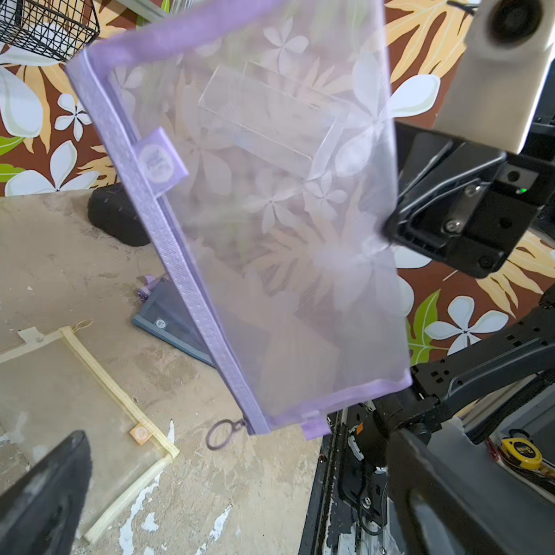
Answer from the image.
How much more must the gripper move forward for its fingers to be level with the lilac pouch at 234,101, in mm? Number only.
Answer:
83
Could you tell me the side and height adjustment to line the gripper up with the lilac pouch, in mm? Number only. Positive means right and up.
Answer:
[-2, 90]
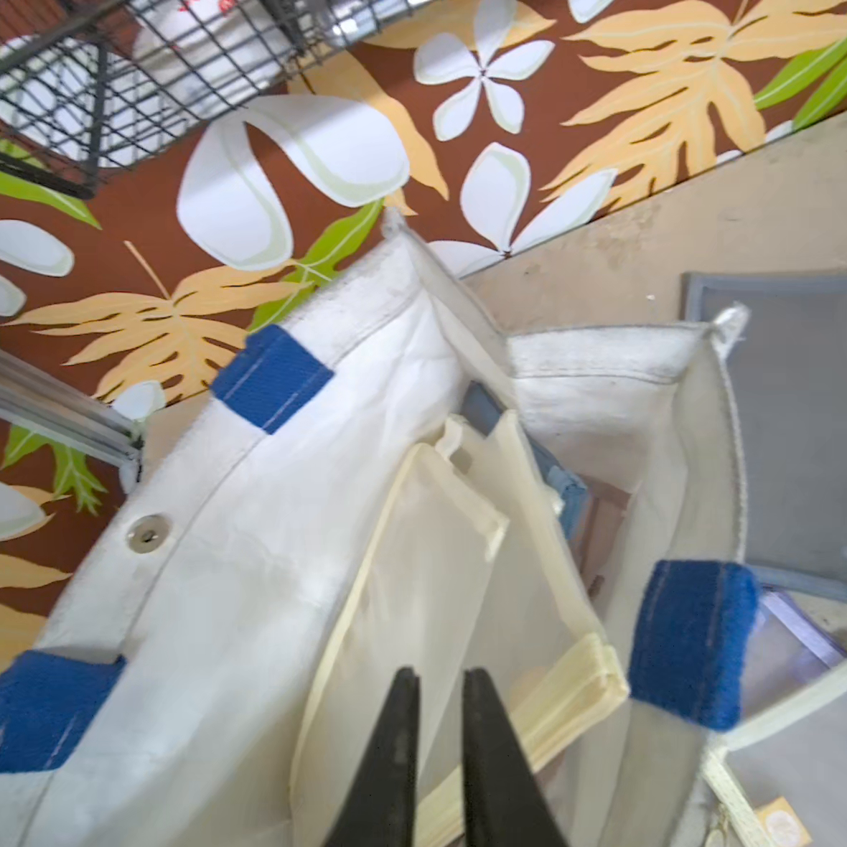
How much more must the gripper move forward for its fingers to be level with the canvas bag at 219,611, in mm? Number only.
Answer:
106
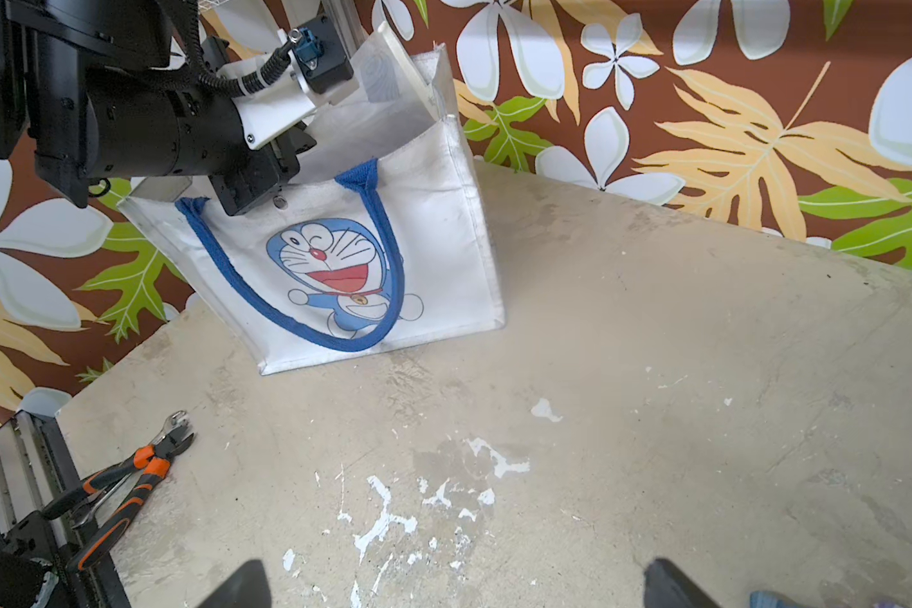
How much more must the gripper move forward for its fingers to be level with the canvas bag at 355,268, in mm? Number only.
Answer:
361
